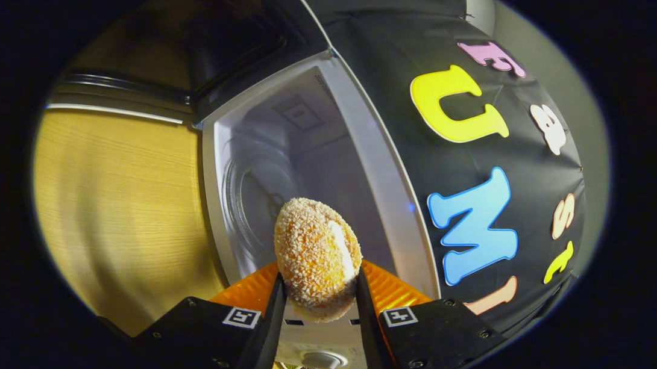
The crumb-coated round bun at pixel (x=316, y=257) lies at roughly 106 mm from the camera.
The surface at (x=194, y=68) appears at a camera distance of 131 mm.
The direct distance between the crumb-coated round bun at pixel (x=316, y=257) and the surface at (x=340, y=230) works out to 25 mm.
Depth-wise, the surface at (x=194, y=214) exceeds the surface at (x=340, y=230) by 84 mm.
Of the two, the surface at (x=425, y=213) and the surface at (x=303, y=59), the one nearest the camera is the surface at (x=303, y=59).
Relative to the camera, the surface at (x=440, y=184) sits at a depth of 460 mm.
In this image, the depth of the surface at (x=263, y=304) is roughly 75 mm.
